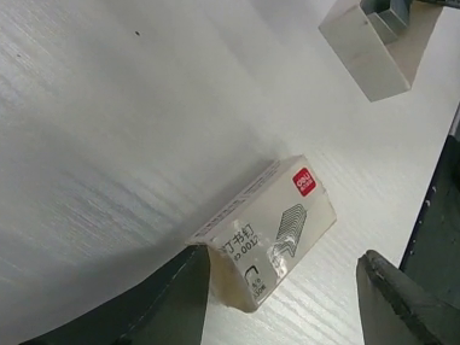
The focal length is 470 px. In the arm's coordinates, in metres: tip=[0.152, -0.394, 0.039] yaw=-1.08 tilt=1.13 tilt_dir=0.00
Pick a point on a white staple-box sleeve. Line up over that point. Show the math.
White staple-box sleeve: at (269, 229)
Spot straight below the gripper: (261, 260)
Error right in the image: about 0.003 m
Error up in the image: about 0.010 m
Image right, in the arm's axes = (cos(yaw), sin(yaw)) = (cos(-1.08), sin(-1.08)) = (0.471, -0.882)
Image up, in the arm's axes = (-sin(yaw), cos(yaw)) = (0.882, 0.471)
Move = error right * image right + error up * image up = 0.003 * (0.471, -0.882) + 0.010 * (0.882, 0.471) = (0.010, 0.002) m
New position = tip + move = (0.152, -0.394) + (0.010, 0.002) = (0.162, -0.392) m
Distance to move = sqrt(0.010^2 + 0.002^2) = 0.010 m
Lined up already (within 0.02 m)? 0.010 < 0.02, so yes
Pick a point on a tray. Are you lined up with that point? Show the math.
Tray: at (379, 12)
Spot straight below the gripper: (261, 260)
Error right in the image: about 0.017 m
Error up in the image: about 0.077 m
Image right, in the arm's axes = (cos(yaw), sin(yaw)) = (cos(-1.08), sin(-1.08)) = (0.471, -0.882)
Image up, in the arm's axes = (-sin(yaw), cos(yaw)) = (0.882, 0.471)
Move = error right * image right + error up * image up = 0.017 * (0.471, -0.882) + 0.077 * (0.882, 0.471) = (0.076, 0.021) m
New position = tip + move = (0.152, -0.394) + (0.076, 0.021) = (0.228, -0.373) m
Distance to move = sqrt(0.076^2 + 0.021^2) = 0.079 m
Lined up (within 0.02 m)? 0.079 >= 0.02, so no
